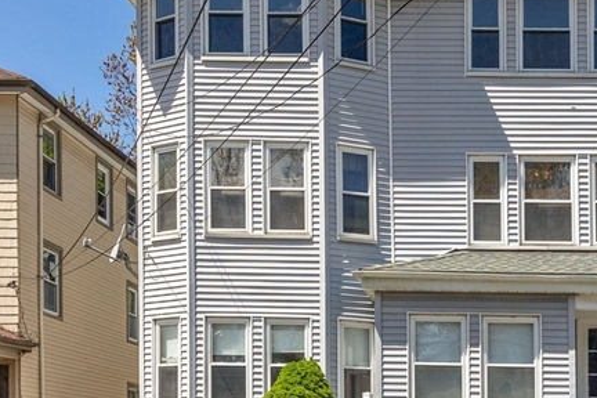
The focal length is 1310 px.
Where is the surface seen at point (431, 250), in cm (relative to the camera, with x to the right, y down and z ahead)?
(214, 83, 2089)

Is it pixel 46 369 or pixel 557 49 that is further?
pixel 46 369

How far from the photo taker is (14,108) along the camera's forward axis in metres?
24.2

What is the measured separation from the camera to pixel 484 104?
21090mm

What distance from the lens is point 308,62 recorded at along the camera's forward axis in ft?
67.2

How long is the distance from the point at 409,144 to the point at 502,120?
1.55 metres

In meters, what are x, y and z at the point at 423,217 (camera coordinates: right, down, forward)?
(2.01, 0.30, 20.96)

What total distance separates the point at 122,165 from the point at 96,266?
2919mm

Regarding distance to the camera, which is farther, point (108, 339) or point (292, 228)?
point (108, 339)

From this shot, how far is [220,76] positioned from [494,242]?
16.7 feet

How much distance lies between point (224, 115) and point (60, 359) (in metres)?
8.63

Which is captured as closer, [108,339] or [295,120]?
[295,120]

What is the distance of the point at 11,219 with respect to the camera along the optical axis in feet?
79.5

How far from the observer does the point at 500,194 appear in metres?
21.0

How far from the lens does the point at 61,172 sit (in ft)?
88.9

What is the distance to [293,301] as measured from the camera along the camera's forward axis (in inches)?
793

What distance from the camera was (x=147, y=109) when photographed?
69.8 ft

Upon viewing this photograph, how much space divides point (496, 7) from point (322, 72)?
10.6ft

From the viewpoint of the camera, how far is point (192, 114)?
20.5 meters

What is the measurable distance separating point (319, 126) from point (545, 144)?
12.2 feet

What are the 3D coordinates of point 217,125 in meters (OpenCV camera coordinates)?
(-1.25, -1.15, 20.49)
